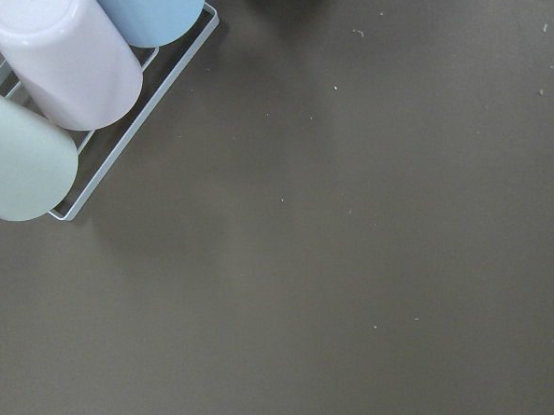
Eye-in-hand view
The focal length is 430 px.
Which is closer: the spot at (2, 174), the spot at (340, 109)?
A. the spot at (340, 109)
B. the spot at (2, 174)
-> B. the spot at (2, 174)
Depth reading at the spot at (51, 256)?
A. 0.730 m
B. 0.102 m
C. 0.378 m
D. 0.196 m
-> C. 0.378 m
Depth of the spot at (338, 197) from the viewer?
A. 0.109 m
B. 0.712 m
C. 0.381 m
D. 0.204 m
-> C. 0.381 m
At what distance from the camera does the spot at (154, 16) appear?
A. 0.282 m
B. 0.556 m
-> A. 0.282 m
